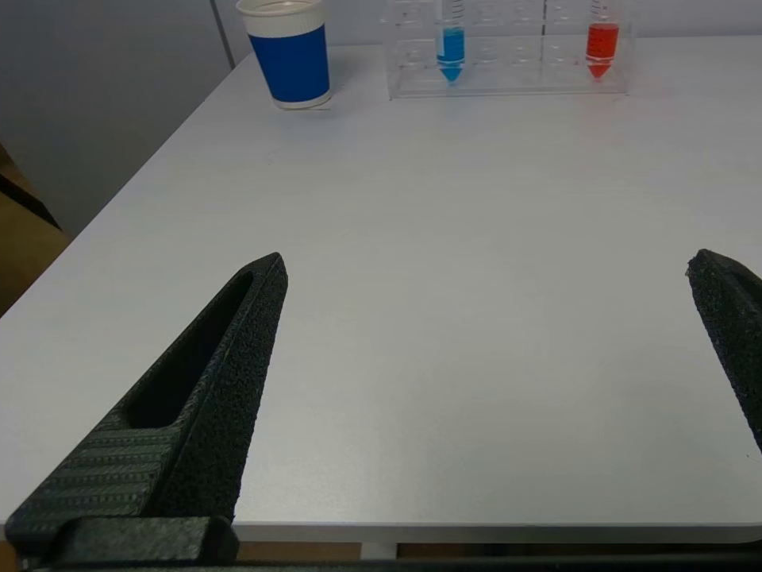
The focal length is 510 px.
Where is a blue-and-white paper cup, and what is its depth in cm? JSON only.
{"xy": [294, 52], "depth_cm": 46.3}
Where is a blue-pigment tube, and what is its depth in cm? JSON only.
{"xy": [453, 70], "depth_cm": 50.5}
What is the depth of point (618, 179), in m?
0.386
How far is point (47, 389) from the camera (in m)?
0.265
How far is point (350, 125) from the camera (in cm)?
47.3
